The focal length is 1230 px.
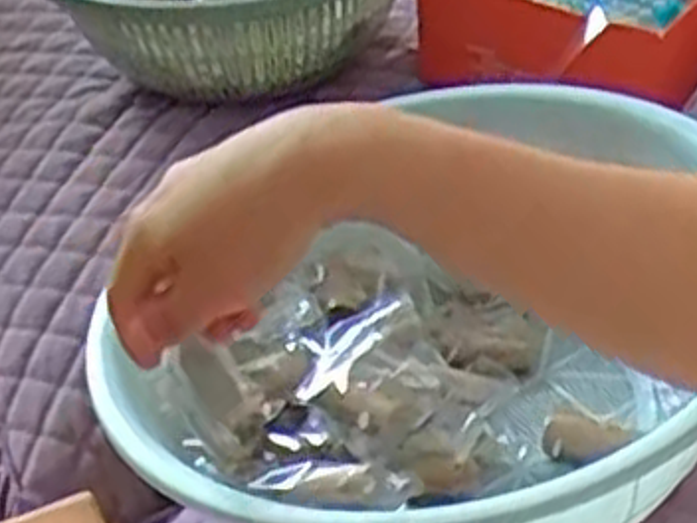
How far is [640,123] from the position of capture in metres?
0.638

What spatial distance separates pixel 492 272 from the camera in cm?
41.2

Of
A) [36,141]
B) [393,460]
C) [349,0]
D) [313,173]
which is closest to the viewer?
[313,173]

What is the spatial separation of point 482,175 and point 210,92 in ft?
1.465

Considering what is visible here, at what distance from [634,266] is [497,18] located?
1.442 feet

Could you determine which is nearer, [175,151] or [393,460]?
[393,460]

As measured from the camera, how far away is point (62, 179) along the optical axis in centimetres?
83.3

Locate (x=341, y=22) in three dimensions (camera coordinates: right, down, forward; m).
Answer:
(-0.004, -0.154, 0.796)

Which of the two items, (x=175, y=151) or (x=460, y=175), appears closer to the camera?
(x=460, y=175)

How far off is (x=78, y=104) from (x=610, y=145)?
1.369ft

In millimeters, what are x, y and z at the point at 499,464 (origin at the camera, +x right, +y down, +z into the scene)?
(76, 101, 610)

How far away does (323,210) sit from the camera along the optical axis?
406mm

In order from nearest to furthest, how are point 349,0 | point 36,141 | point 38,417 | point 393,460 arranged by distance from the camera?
point 393,460 < point 38,417 < point 349,0 < point 36,141

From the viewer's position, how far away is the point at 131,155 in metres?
0.833

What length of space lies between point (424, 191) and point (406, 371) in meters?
0.220

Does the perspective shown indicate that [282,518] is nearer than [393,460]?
Yes

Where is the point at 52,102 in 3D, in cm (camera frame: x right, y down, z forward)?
(-21.3, -11.5, 89.8)

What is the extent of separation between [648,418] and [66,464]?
1.039 feet

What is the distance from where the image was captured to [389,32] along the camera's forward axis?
89.1cm

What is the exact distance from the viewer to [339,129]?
1.299 ft

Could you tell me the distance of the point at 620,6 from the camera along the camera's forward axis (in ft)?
2.649

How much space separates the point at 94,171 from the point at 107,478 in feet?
0.755

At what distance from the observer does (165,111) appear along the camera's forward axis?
0.858 m
